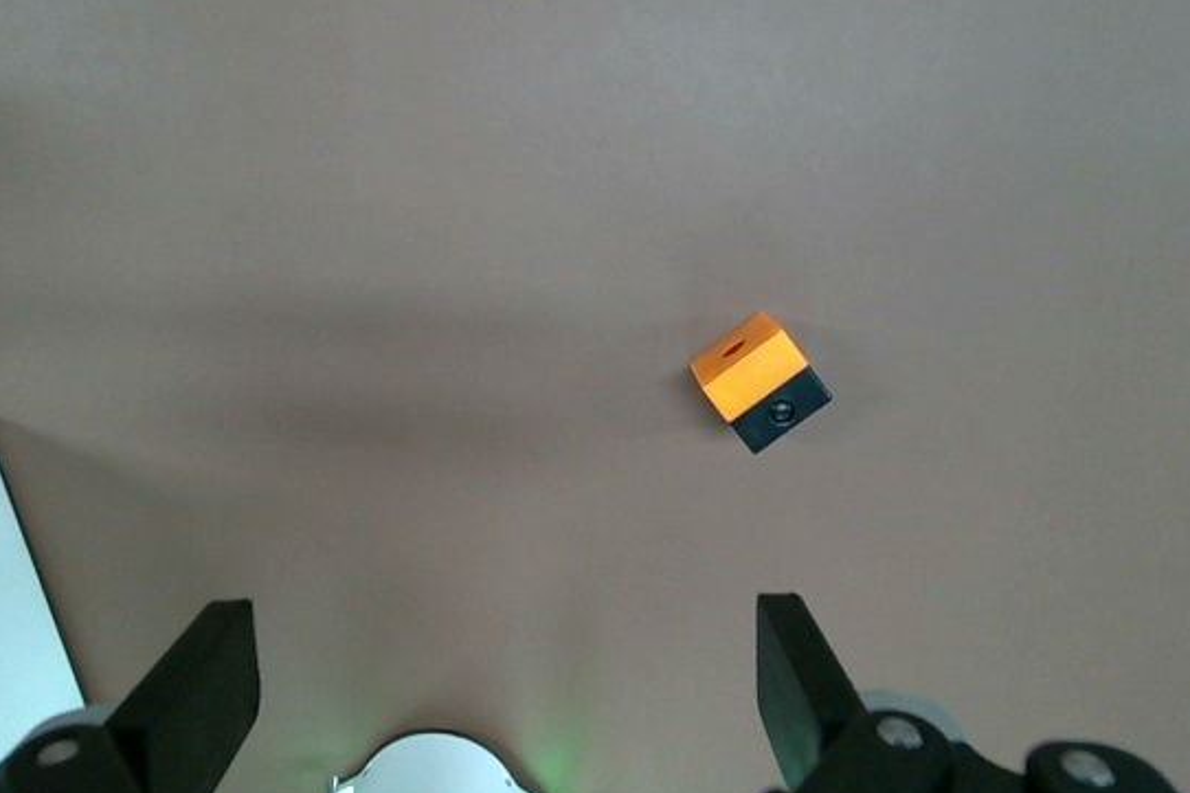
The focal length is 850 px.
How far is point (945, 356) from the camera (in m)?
0.682
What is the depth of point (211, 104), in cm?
66.1
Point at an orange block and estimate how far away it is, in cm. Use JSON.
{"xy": [741, 370], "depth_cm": 61.3}
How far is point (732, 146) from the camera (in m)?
0.657
